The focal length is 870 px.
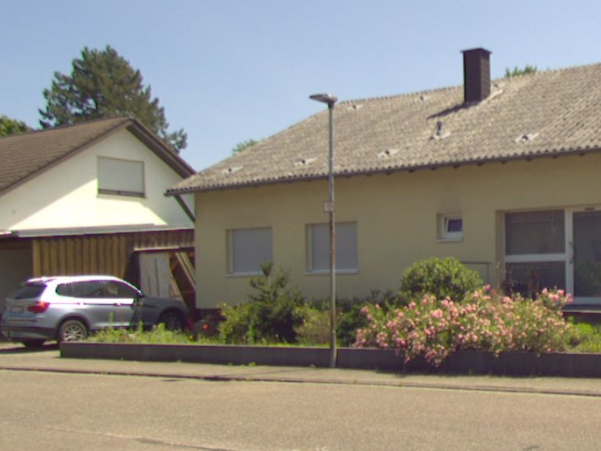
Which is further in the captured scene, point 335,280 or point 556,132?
point 335,280

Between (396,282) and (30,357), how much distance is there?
911cm

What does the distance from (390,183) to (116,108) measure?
4153cm

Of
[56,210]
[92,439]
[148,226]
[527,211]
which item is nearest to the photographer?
[92,439]

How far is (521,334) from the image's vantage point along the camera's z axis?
1374 cm

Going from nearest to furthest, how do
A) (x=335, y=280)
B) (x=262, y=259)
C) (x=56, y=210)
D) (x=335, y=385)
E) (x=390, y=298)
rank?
(x=335, y=385) → (x=390, y=298) → (x=335, y=280) → (x=262, y=259) → (x=56, y=210)

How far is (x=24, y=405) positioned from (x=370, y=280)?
31.2 feet

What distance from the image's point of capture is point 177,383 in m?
15.8

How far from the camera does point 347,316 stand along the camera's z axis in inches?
745

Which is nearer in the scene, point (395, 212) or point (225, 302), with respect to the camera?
point (395, 212)

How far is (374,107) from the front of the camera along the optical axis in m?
29.1

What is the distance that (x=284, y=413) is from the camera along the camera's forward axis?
36.7ft

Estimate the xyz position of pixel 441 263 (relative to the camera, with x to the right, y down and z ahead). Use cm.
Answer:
(317, 81, 1922)

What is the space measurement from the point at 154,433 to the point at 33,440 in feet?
4.10

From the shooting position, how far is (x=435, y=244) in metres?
19.4

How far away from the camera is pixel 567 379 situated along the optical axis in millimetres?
13195

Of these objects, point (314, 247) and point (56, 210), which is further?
point (56, 210)

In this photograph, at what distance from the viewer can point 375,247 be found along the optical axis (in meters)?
20.5

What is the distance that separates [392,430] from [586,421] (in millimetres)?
2401

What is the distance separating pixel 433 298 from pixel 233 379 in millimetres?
3900

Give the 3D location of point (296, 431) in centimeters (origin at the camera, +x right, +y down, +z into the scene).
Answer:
(-3, 226, 987)

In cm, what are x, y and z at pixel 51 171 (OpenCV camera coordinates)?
(-746, -154, 2842)

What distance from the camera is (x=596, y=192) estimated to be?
16867 millimetres
